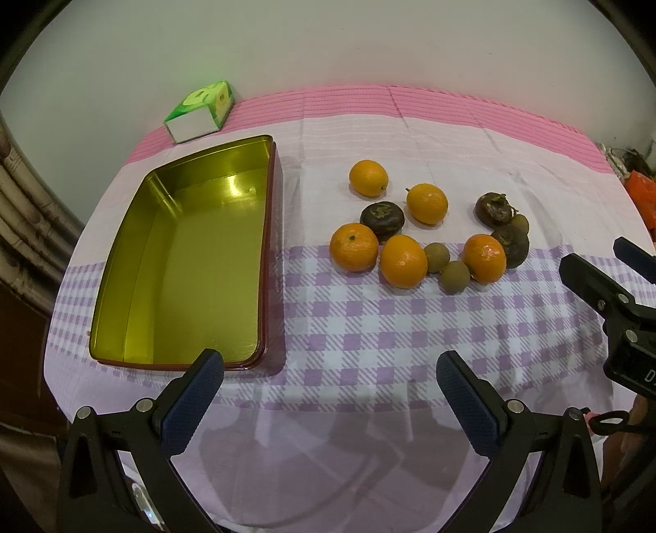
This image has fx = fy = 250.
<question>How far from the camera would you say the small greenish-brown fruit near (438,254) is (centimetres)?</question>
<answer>around 18.6 centimetres</answer>
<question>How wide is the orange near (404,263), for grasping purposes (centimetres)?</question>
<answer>around 3.8 centimetres</answer>
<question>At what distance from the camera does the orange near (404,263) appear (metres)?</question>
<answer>around 0.174 metres</answer>
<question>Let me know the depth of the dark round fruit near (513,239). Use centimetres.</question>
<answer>around 18.0 centimetres</answer>
